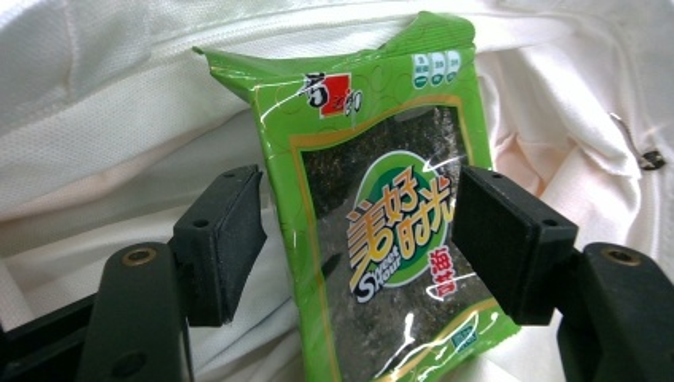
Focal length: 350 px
> Is the point at column 600, row 265 in excess of 8.8 cm from the lens?
Nope.
> what's the real distance the point at column 328, row 183 to the point at column 251, row 239
2.9 cm.
> What's the camera's distance to the point at column 46, row 241?
12.1 cm.
> I'm wondering how far the point at column 118, row 88 is from the point at column 600, row 67.
20.8 cm.
> I want to know how far the point at column 251, row 239 is from the camera.
9.4 cm.
